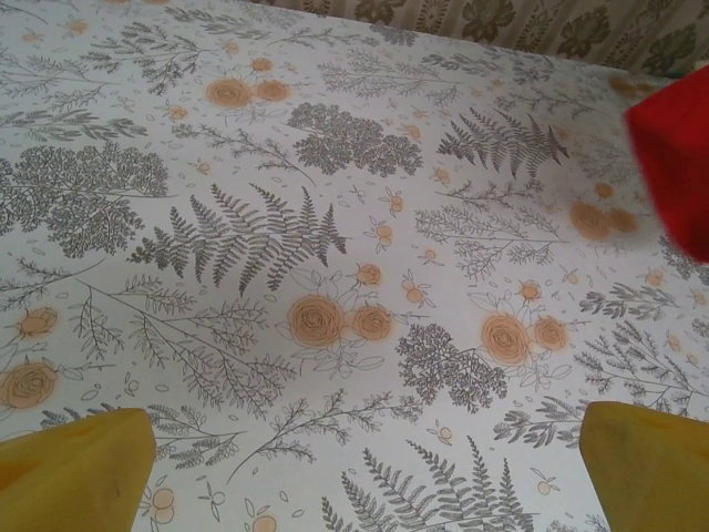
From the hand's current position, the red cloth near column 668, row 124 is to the right.
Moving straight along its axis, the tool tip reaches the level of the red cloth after 19.9 cm.
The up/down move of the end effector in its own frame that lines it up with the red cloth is 3.7 cm up.
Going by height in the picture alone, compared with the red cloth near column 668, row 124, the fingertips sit lower.
